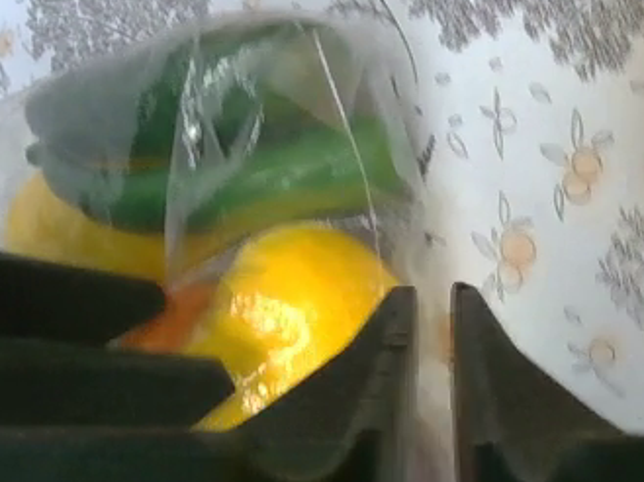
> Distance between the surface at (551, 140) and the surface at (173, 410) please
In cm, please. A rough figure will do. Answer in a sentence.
Going straight from the surface at (551, 140) to the surface at (173, 410) covers 14 cm.
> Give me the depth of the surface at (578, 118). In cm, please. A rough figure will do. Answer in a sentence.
In this image, the depth of the surface at (578, 118) is roughly 23 cm.
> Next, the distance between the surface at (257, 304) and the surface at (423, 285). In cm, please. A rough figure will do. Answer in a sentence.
Measured in 3D, the distance from the surface at (257, 304) to the surface at (423, 285) is 6 cm.
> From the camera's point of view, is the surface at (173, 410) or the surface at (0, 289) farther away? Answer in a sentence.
Measured from the camera, the farther of the surface at (0, 289) and the surface at (173, 410) is the surface at (0, 289).
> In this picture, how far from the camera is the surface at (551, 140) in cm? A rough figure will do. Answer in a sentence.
The distance between the lens and the surface at (551, 140) is 23 cm.
